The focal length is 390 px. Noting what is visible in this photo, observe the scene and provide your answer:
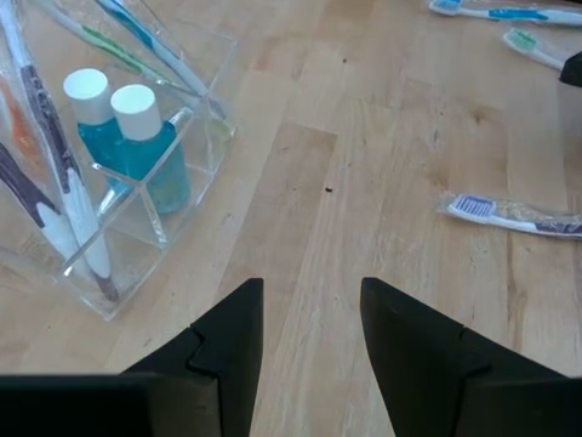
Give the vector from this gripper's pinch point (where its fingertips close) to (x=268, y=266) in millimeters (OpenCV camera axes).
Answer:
(-21, 12, 151)

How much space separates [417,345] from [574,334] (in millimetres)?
247

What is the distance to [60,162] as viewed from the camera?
0.184 metres

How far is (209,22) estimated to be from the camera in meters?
0.379

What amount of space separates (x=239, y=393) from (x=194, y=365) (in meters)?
0.016

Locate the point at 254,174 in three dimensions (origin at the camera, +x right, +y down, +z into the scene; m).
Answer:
(-0.028, -0.033, 0.296)

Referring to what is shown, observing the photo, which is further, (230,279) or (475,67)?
(475,67)

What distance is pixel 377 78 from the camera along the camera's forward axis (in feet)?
1.176

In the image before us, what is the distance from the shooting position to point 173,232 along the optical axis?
26.5 cm

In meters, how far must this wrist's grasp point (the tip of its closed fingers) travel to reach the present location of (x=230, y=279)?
0.151

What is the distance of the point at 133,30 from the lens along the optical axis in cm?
21.7

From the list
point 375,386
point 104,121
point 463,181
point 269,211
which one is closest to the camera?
point 104,121

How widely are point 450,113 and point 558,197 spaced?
10.7 cm

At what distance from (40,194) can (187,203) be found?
9.8cm

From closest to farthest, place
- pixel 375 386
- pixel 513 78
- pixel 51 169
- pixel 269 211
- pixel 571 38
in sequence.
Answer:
pixel 51 169
pixel 375 386
pixel 269 211
pixel 513 78
pixel 571 38

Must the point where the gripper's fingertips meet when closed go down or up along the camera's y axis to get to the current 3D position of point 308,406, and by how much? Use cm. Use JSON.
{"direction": "down", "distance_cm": 8.6}

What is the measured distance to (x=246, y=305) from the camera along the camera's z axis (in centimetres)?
8.6

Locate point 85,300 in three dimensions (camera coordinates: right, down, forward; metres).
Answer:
(-0.128, 0.051, 0.237)

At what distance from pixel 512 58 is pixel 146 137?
0.362 metres

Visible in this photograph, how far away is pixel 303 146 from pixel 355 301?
0.129 meters

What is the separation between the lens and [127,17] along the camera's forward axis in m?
0.211

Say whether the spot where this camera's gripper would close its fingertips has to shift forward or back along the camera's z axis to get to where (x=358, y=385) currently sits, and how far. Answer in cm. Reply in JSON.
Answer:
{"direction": "forward", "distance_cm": 11.9}

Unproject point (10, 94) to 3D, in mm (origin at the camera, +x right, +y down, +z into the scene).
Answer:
(-129, -57, 173)

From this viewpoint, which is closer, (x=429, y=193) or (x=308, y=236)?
(x=308, y=236)

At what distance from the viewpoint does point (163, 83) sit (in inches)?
8.62

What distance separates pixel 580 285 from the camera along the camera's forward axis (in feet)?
0.898

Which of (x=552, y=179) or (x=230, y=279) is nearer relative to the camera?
(x=230, y=279)
